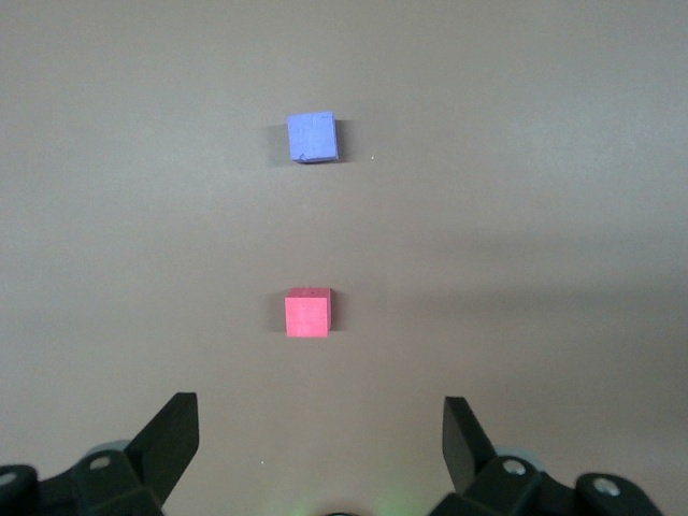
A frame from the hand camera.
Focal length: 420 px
the pinkish-red cube near [309, 314] how wide
No need to be exact.
=> Roughly 7 cm
how far is it the pinkish-red cube near [309, 314] to the purple-blue cube near [313, 138]
No need to be exact.
=> Roughly 24 cm
If I'm looking through this camera, how far away is the purple-blue cube near [313, 138]? No need to be exact.
=> Roughly 55 cm
